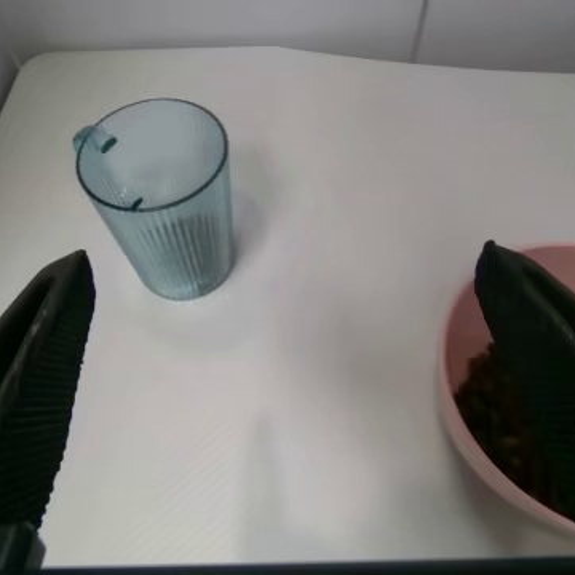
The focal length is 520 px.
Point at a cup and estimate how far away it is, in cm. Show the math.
Pixel: (152, 150)
Opposite edges: (148, 101), (160, 294)
Apparent span = √((160 − 148)² + (294 − 101)²) = 193 px
True span ≈ 12.2 cm
Depth = focal length × true span ÷ apparent span = 520 × 12.2 ÷ 193 = 32.9 cm
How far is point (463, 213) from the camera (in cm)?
37.4
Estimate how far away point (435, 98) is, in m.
0.436
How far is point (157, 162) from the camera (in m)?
0.337
